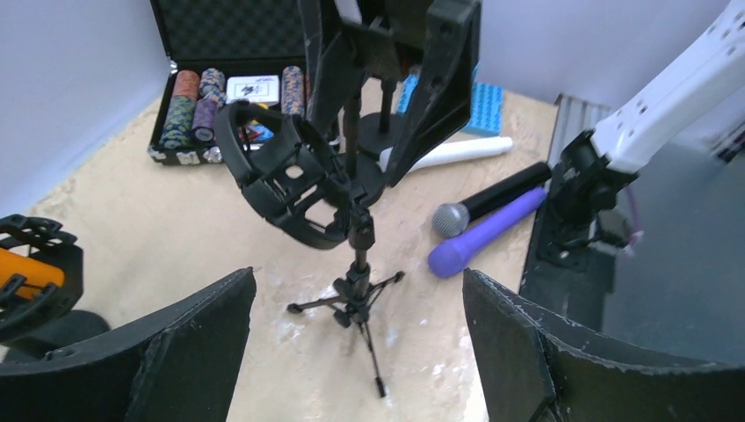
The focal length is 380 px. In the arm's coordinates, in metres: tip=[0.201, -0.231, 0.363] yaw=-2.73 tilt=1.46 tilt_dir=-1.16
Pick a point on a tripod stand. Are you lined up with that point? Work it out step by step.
Tripod stand: pixel (358, 294)
Going straight down, the gripper lands at: (355, 411)
Error right in the picture ≈ -0.001 m
Error up in the picture ≈ 0.090 m
Picture right, in the arm's axes = (cos(yaw), sin(yaw)) = (cos(-2.73), sin(-2.73)) = (-0.916, -0.400)
Picture up, in the arm's axes = (-sin(yaw), cos(yaw)) = (0.400, -0.916)
Move = error right · picture right + error up · picture up = -0.001 · (-0.916, -0.400) + 0.090 · (0.400, -0.916) = (0.037, -0.082) m
Goal = tip + move = (0.201, -0.231) + (0.037, -0.082) = (0.238, -0.313) m
Distance to move = √(0.037² + (-0.082)²) = 0.090 m
Lined up (within 0.02 m)? 0.090 ≥ 0.02, so no
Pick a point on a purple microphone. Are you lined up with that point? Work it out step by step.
Purple microphone: pixel (456, 250)
Going straight down, the gripper lands at: (355, 411)
Error right in the picture ≈ 0.127 m
Error up in the picture ≈ 0.187 m
Picture right, in the arm's axes = (cos(yaw), sin(yaw)) = (cos(-2.73), sin(-2.73)) = (-0.916, -0.400)
Picture up, in the arm's axes = (-sin(yaw), cos(yaw)) = (0.400, -0.916)
Move = error right · picture right + error up · picture up = 0.127 · (-0.916, -0.400) + 0.187 · (0.400, -0.916) = (-0.042, -0.222) m
Goal = tip + move = (0.201, -0.231) + (-0.042, -0.222) = (0.159, -0.453) m
Distance to move = √((-0.042)² + (-0.222)²) = 0.226 m
Lined up (within 0.02 m)? 0.226 ≥ 0.02, so no
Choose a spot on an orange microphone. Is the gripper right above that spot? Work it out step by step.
Orange microphone: pixel (42, 274)
Going straight down, the gripper lands at: (355, 411)
Error right in the picture ≈ -0.271 m
Error up in the picture ≈ 0.076 m
Picture right, in the arm's axes = (cos(yaw), sin(yaw)) = (cos(-2.73), sin(-2.73)) = (-0.916, -0.400)
Picture up, in the arm's axes = (-sin(yaw), cos(yaw)) = (0.400, -0.916)
Move = error right · picture right + error up · picture up = -0.271 · (-0.916, -0.400) + 0.076 · (0.400, -0.916) = (0.279, 0.039) m
Goal = tip + move = (0.201, -0.231) + (0.279, 0.039) = (0.480, -0.192) m
Distance to move = √(0.279² + 0.039²) = 0.282 m
Lined up (within 0.02 m)? 0.282 ≥ 0.02, so no
